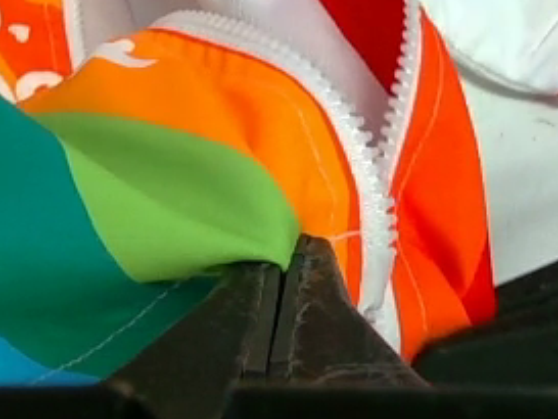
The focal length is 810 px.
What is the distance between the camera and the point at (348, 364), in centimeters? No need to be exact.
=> 9 cm
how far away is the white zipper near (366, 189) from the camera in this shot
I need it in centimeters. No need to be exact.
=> 16 cm
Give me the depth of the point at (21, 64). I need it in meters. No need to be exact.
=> 0.29 m
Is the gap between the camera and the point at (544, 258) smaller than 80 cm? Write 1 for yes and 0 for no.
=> 1
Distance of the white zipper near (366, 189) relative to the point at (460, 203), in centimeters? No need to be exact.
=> 3 cm
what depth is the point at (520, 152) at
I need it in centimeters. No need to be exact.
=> 42 cm
